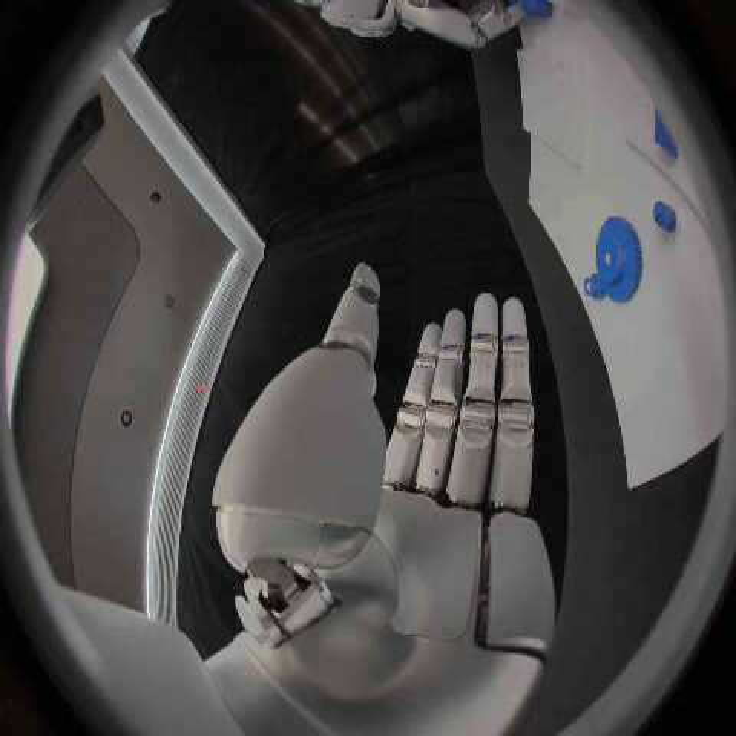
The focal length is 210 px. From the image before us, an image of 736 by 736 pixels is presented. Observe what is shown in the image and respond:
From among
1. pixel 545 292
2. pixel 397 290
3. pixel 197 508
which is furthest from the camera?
pixel 197 508

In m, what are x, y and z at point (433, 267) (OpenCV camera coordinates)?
(0.244, -0.318, 0.754)

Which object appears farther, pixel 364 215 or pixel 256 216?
pixel 256 216

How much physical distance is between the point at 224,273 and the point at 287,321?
104.4 centimetres

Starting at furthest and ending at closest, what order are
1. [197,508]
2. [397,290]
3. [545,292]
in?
[197,508], [397,290], [545,292]

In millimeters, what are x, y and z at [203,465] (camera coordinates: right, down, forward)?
(-1289, 592, 1238)

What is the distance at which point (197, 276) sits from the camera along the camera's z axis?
1369 millimetres

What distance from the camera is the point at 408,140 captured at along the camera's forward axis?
79.8 cm

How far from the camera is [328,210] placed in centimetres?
128.5

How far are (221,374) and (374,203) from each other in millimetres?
1508

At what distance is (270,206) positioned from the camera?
1.400 metres

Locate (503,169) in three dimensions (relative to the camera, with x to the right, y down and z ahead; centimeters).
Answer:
(31.0, -37.3, 33.9)

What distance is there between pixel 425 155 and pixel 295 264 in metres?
0.966

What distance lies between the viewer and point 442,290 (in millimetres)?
708

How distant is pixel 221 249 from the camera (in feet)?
4.972

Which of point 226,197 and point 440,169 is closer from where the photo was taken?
point 440,169

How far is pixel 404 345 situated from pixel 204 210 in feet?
6.890

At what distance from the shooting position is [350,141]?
2.910 ft

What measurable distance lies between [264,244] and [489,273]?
6.431 ft

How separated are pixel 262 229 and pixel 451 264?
1748 millimetres

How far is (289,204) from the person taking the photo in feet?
4.404

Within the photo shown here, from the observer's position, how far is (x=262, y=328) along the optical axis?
1.266 m

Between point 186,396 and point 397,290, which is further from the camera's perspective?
point 186,396
